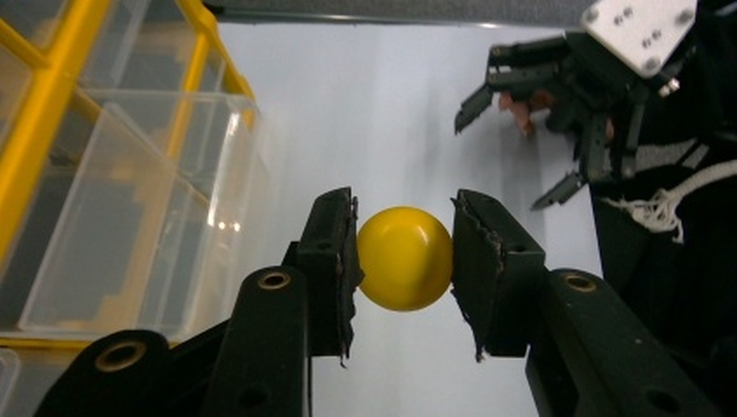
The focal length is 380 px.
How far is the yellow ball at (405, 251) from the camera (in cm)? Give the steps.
Physical size ≈ 2.5 cm
Opposite edges: (405, 205), (405, 310)
Size in the image = 310 − 205 = 105 px
Depth = focal length × physical size / size in the image = 380 × 2.5 / 105 = 9.0 cm
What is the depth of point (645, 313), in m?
0.370
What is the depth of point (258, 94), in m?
0.429
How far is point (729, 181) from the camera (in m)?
0.378
